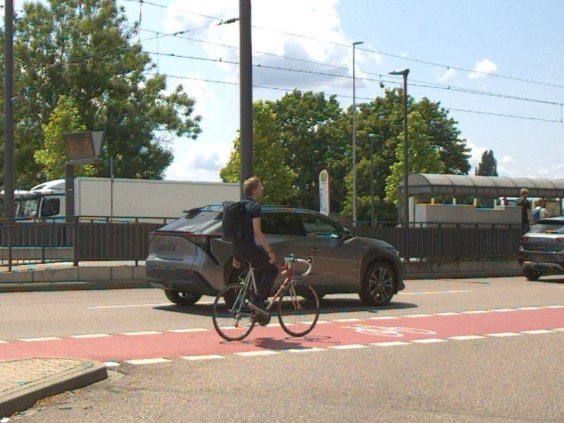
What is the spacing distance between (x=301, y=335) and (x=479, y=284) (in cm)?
1217

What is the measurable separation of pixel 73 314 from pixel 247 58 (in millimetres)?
10211

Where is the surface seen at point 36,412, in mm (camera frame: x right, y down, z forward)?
(-1931, 1505, 8575)

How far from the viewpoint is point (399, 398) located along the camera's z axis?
9.54 metres

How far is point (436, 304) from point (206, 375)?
9.37 m

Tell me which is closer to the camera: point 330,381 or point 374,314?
point 330,381

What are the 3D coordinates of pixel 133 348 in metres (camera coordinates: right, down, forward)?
(-1.68, 1.48, 12.41)

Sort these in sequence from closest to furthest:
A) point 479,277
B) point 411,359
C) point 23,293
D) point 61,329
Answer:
point 411,359 → point 61,329 → point 23,293 → point 479,277

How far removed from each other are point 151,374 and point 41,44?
6058 cm

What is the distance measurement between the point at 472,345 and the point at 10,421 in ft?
22.5

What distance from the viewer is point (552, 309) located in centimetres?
1853

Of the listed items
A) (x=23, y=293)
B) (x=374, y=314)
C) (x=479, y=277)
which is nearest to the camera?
(x=374, y=314)

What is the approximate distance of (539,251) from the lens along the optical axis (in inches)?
1054

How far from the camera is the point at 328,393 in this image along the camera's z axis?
31.8ft

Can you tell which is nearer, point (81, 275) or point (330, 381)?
point (330, 381)

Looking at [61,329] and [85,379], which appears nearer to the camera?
[85,379]

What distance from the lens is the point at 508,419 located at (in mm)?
8628

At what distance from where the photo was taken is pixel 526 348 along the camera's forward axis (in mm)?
13350

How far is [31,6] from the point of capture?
70.4 metres

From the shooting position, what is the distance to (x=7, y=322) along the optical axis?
14.8 meters

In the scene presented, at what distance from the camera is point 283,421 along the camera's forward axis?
27.8 feet

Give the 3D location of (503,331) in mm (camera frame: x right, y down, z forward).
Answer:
(2987, 1546, 15101)

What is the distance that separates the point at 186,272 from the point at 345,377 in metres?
5.85
